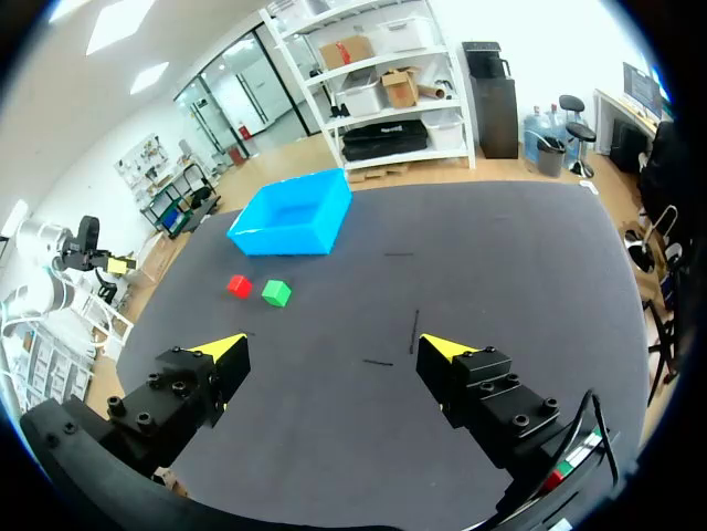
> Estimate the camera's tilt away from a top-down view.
43 degrees
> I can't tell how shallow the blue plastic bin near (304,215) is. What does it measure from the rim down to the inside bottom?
7.1 cm
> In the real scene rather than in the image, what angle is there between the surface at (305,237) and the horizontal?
88 degrees
